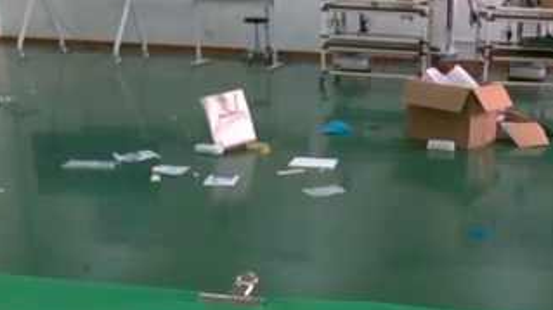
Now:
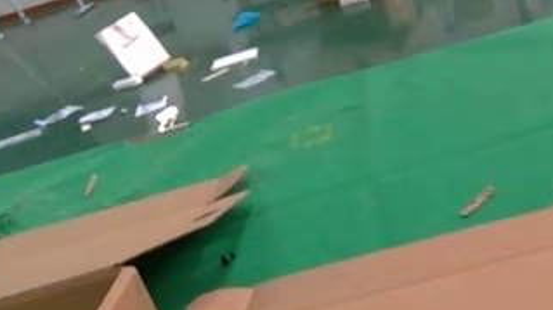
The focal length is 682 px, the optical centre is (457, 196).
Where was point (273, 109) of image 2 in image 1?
out of view
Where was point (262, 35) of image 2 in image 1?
[344, 141]
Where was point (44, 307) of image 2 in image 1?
out of view
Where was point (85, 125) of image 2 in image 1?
[156, 175]
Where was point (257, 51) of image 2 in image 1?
[336, 162]
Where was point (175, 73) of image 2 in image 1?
[255, 155]
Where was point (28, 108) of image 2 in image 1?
[112, 131]
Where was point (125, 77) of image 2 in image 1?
[209, 142]
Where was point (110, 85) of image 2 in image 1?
[192, 144]
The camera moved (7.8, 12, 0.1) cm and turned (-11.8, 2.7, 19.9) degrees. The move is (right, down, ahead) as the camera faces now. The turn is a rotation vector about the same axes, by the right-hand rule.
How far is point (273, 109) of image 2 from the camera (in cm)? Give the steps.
In image 1: out of view, so can't triangulate
Depth by eye ≈ 75.0 cm
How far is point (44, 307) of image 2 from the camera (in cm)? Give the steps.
In image 1: out of view, so can't triangulate
Depth by eye ≈ 41.2 cm
